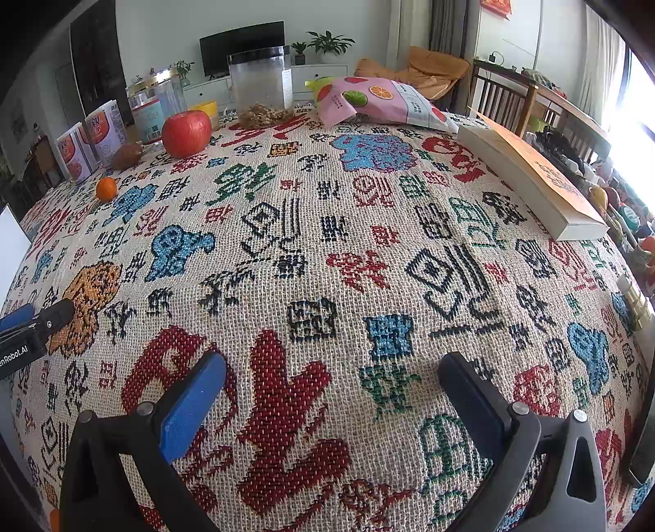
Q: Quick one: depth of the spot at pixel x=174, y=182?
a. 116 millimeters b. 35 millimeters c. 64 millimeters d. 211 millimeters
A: d
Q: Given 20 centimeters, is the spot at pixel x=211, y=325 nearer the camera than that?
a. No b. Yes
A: b
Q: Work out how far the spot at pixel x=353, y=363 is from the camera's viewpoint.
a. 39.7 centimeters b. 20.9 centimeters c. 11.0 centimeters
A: c
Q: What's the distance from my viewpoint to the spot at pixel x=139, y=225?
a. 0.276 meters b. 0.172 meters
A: b
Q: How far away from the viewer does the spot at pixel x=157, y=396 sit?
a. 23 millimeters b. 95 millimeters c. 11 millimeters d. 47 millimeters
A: b
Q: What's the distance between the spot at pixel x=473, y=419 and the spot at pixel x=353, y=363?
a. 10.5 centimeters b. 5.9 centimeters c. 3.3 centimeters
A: b
